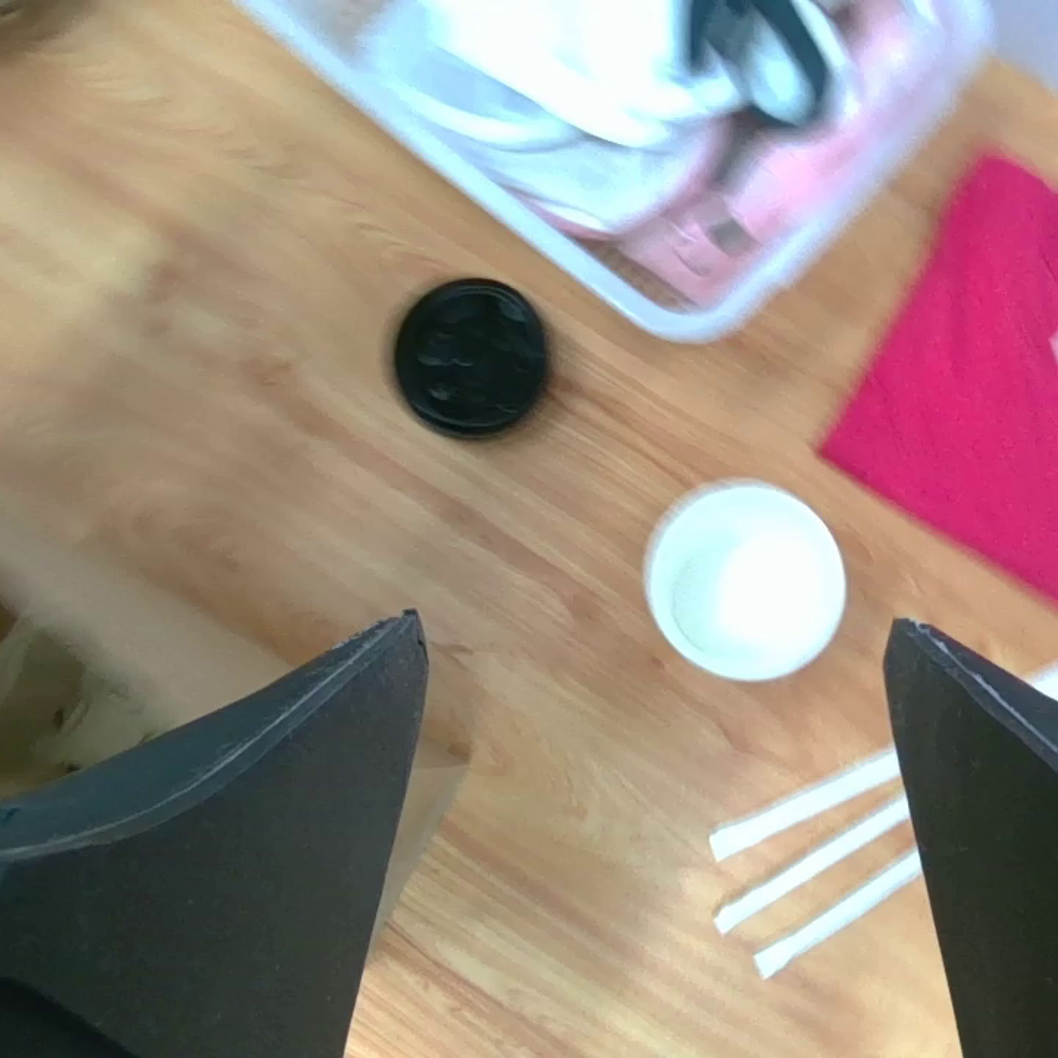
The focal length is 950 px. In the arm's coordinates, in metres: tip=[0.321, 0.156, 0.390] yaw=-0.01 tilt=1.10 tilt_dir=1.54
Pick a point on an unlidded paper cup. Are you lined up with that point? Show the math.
Unlidded paper cup: at (745, 570)
Going straight down, the gripper lands at: (630, 708)
Offset right in the picture ≈ 0.051 m
Offset up in the picture ≈ 0.058 m
Picture right, in the arm's axes = (cos(yaw), sin(yaw)) = (cos(-0.01), sin(-0.01)) = (1.000, -0.010)
Picture up, in the arm's axes = (-sin(yaw), cos(yaw)) = (0.010, 1.000)
Move = offset right · picture right + offset up · picture up = 0.051 · (1.000, -0.010) + 0.058 · (0.010, 1.000) = (0.052, 0.057) m
New position = tip + move = (0.321, 0.156) + (0.052, 0.057) = (0.373, 0.213) m
Distance to move = √(0.052² + 0.057²) = 0.077 m
Lined up (within 0.02 m)? 0.077 ≥ 0.02, so no
